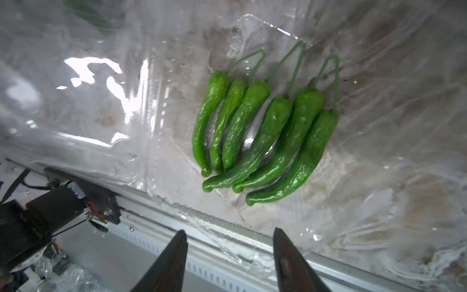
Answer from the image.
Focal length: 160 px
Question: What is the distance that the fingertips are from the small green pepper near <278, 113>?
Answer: 81 mm from the fingertips.

